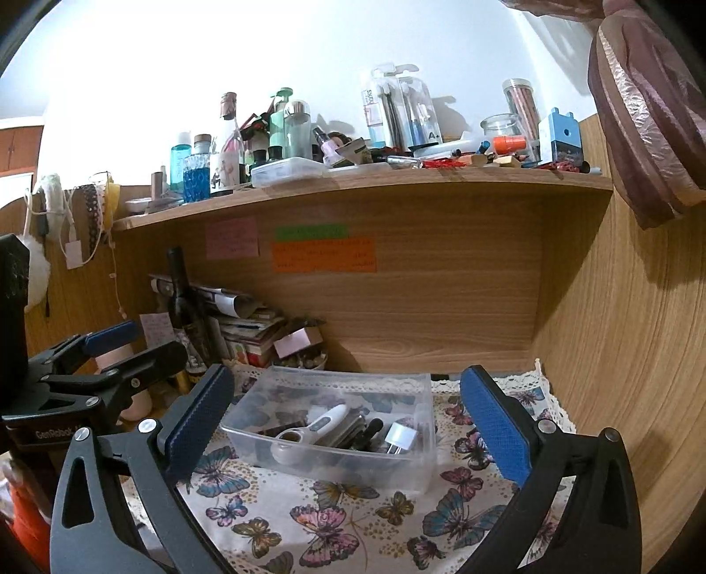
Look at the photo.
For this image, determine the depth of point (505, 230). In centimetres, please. 41.2 centimetres
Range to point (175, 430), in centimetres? 6.6 centimetres
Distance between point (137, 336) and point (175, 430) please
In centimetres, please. 17.7 centimetres
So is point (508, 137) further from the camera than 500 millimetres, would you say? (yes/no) no
